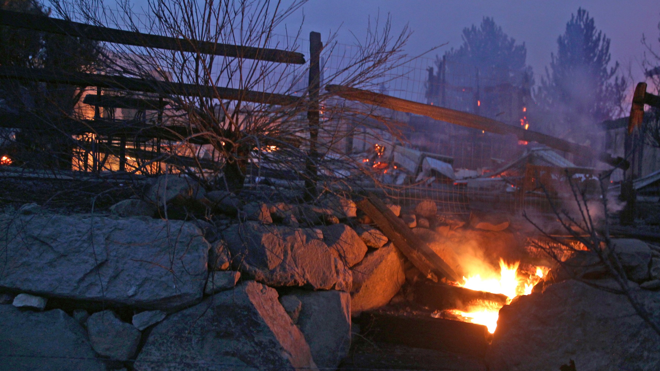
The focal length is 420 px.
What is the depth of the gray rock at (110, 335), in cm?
249.6
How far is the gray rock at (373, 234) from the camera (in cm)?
411.7
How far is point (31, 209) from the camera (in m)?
2.742
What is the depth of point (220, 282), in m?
2.717
